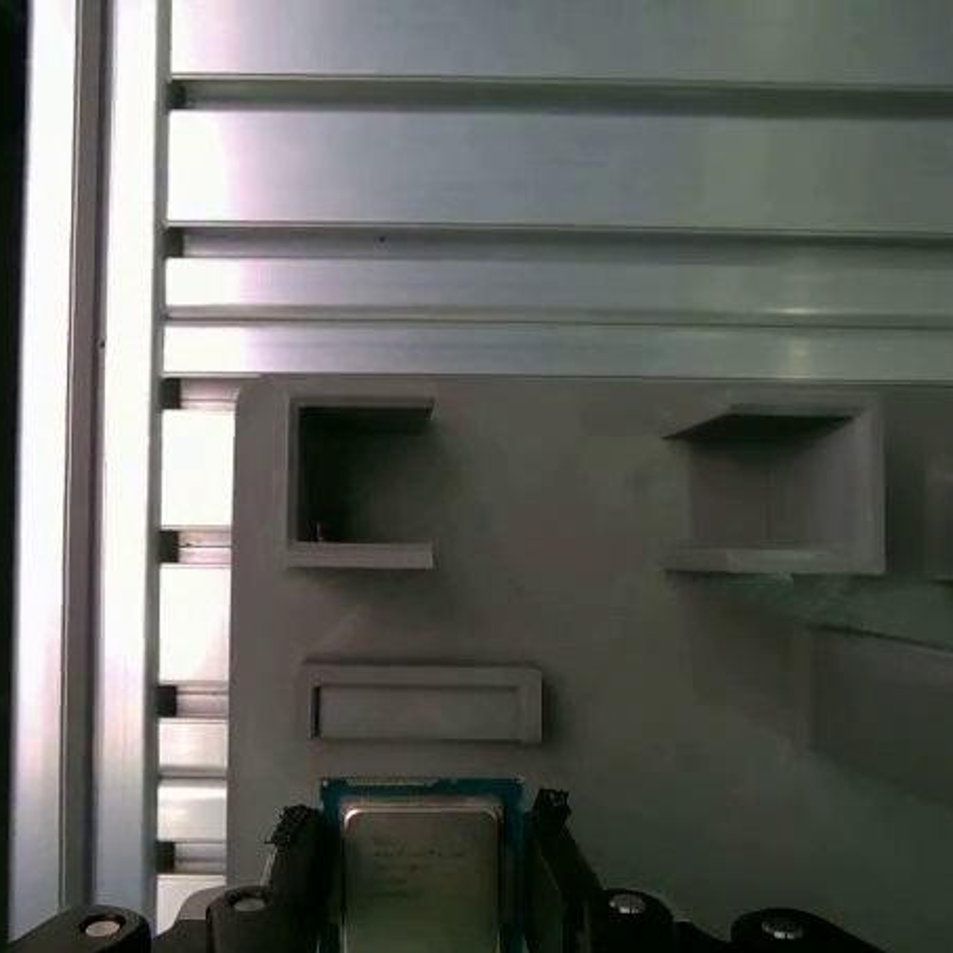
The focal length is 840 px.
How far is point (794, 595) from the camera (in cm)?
21.1
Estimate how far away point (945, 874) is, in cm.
20.9
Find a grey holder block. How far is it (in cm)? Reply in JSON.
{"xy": [786, 498], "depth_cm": 20.2}
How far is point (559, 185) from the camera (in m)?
0.221
